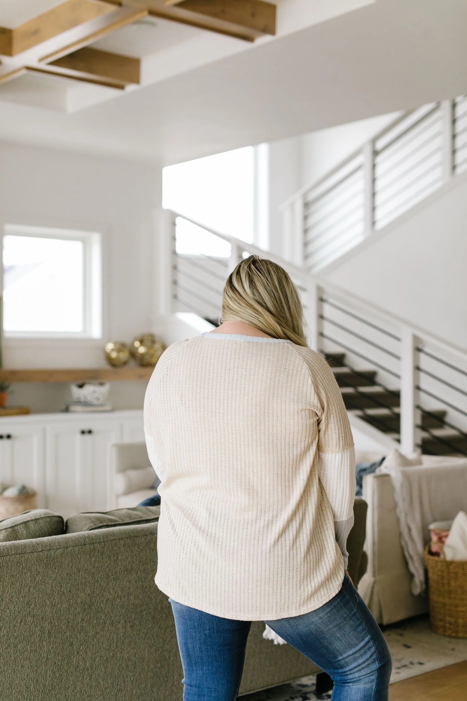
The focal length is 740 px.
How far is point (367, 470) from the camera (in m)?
4.113
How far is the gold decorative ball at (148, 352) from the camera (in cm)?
609.0
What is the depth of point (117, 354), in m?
6.004
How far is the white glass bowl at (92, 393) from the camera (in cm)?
569.1
